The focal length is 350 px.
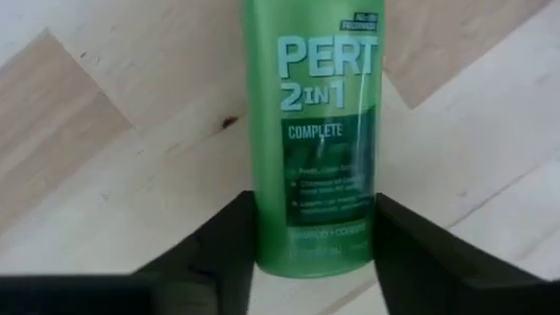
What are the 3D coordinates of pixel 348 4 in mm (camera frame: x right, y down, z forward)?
(16, -36, 81)

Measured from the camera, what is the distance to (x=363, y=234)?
94 millimetres

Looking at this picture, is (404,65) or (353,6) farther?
(404,65)

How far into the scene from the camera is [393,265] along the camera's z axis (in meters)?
0.08

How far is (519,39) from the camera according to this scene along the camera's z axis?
0.353ft

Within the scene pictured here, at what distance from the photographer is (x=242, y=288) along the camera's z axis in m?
0.08

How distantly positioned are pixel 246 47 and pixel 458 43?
2.67 inches

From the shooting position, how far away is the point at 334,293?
0.12 meters

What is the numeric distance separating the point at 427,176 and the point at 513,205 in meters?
0.03

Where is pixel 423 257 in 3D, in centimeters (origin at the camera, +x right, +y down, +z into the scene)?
(2.9, 2.0, 7.0)

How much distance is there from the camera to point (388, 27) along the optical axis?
0.347 feet

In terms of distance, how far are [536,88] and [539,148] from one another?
0.066ft

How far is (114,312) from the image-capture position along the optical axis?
0.119 ft

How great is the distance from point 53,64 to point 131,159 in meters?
0.04

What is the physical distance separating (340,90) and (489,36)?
0.06 m

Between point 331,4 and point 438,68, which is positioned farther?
point 438,68

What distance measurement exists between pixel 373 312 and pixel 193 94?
97 millimetres

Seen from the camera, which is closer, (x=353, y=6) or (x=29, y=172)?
(x=353, y=6)

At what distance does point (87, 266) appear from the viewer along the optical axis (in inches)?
4.64

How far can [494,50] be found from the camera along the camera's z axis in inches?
4.26

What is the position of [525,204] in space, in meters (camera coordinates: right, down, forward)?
(0.084, 0.016, 0.118)
